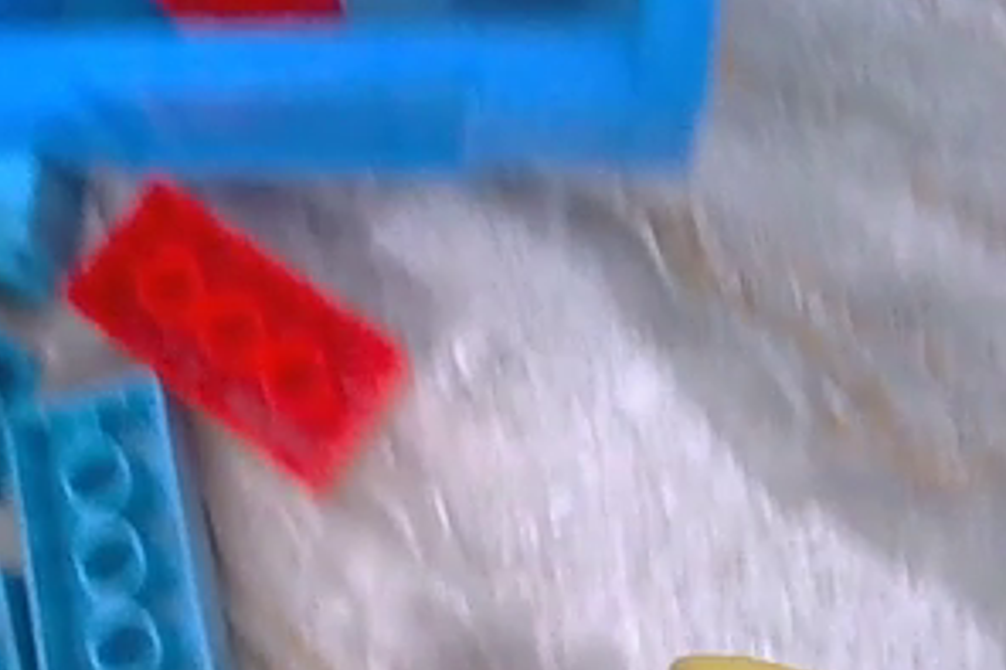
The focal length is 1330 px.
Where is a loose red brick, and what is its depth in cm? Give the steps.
Position in the image: (236, 324)
Edge pixels: (100, 238), (373, 429)
Apparent span = sqrt((373 - 100)^2 + (429 - 238)^2) = 333 px
Real span: about 6.7 cm
Depth = focal length * real span / apparent span = 1330 * 6.7 / 333 = 26.8 cm
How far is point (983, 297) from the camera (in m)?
0.26
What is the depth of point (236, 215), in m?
0.29
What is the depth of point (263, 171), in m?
0.27
